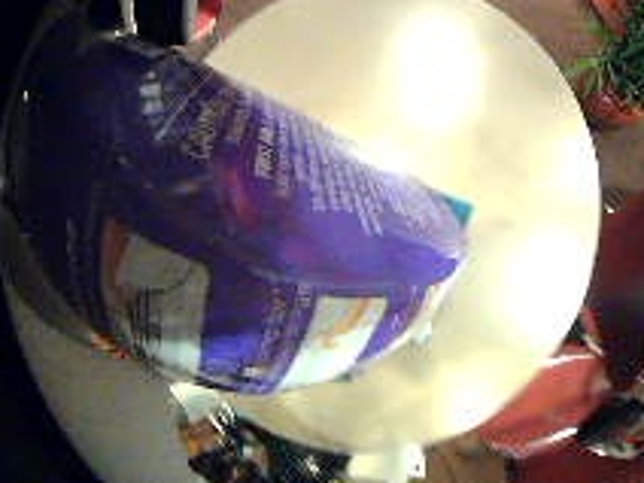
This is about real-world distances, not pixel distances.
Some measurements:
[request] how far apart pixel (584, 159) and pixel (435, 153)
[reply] about 8.3 in
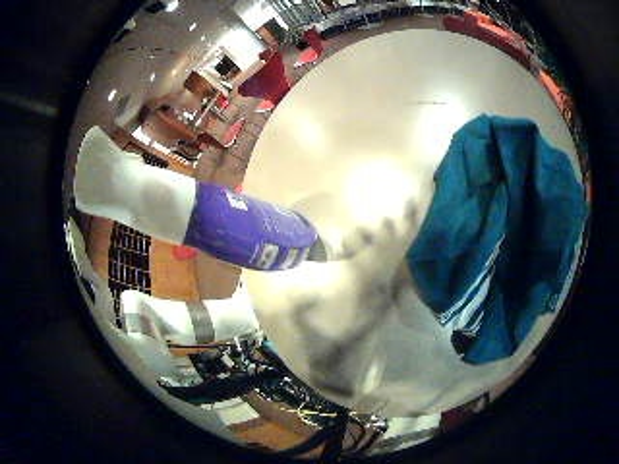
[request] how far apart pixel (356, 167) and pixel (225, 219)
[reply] about 6.6 in
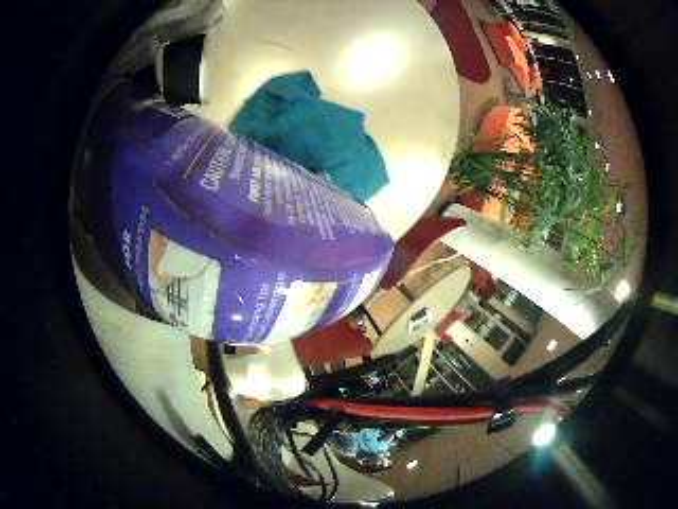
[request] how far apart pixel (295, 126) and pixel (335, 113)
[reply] about 4.8 in
